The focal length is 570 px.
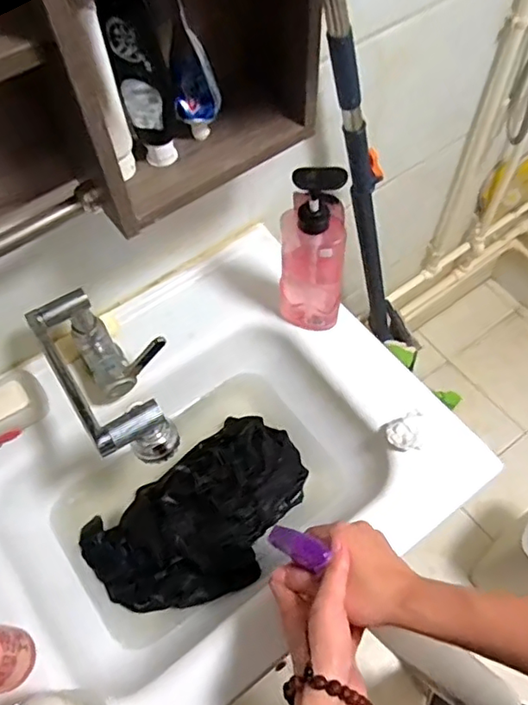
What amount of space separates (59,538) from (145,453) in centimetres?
24.7

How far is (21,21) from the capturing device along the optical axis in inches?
14.83

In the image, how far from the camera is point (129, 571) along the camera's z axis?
26.50 inches

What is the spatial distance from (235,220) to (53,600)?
0.543 m

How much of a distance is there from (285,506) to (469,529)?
3.131 ft

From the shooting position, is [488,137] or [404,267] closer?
[488,137]

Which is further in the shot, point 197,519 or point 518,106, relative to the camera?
point 518,106

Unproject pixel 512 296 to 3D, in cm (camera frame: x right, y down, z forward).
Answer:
(82.2, -18.5, 187.2)

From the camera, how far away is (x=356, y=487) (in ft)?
2.410

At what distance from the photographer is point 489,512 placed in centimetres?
150.1

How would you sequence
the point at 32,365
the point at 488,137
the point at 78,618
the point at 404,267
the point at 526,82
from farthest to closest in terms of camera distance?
the point at 404,267 > the point at 488,137 > the point at 526,82 > the point at 32,365 > the point at 78,618

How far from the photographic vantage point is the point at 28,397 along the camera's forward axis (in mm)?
683

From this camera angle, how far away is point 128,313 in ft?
2.598

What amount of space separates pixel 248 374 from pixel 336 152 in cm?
34.9

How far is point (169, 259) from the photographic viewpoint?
80.0 cm

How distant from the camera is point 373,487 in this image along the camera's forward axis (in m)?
0.729

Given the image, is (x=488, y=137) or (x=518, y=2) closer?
(x=518, y=2)

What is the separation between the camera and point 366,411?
713 millimetres

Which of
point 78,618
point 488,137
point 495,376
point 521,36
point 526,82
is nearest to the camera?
point 78,618

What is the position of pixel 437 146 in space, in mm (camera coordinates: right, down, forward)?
(340, -403, 1117)

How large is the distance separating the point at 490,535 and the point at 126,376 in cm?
120.4

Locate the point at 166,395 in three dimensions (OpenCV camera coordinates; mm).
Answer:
(-140, 62, 810)

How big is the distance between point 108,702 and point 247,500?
0.255m
